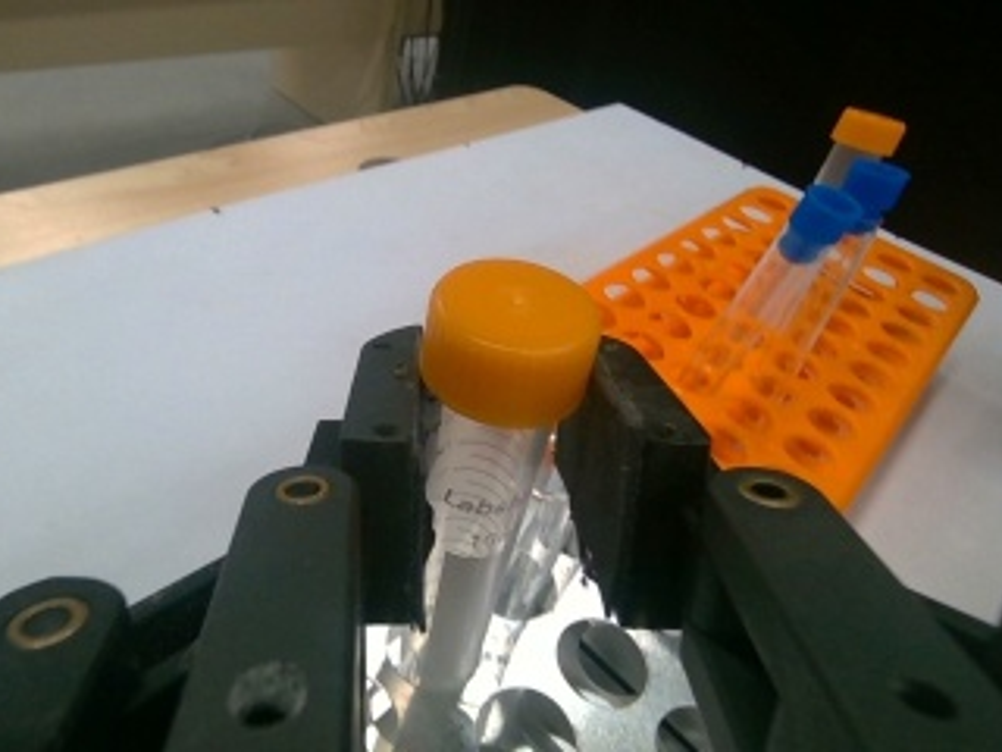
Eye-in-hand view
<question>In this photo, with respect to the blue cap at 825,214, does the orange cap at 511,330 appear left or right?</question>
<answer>left</answer>
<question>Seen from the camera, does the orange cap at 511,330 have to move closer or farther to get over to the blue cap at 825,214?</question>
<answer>farther</answer>
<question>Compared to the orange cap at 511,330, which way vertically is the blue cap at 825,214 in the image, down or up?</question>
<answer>up</answer>
